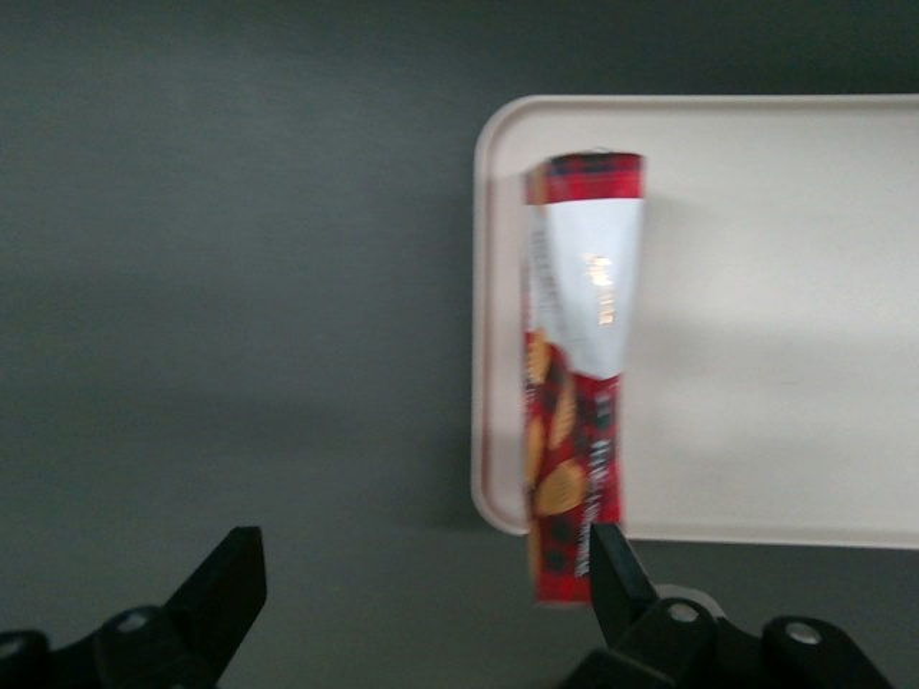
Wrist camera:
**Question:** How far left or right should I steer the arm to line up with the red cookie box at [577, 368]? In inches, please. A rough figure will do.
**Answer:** 2 to the right

